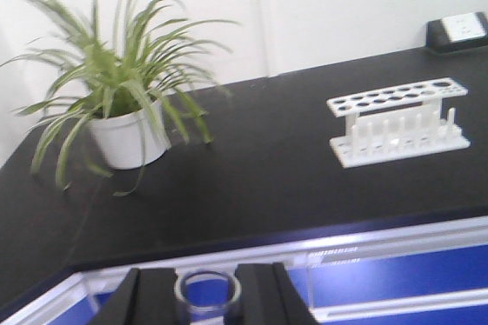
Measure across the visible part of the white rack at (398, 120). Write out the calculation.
Actual size ≈ 13.2 cm
Edge pixels: (393, 86), (405, 157)
Size in the image = √((405 − 393)² + (157 − 86)²) = 72 px
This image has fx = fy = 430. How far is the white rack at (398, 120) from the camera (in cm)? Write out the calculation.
Depth = focal length × actual size / size in the image = 430 × 13.2 / 72 = 78.8 cm
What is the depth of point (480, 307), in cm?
76.9
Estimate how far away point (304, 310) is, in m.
0.098
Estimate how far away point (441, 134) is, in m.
0.765
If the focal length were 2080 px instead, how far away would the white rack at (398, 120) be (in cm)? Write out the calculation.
Depth = focal length × actual size / size in the image = 2080 × 13.2 / 72 = 381.3 cm
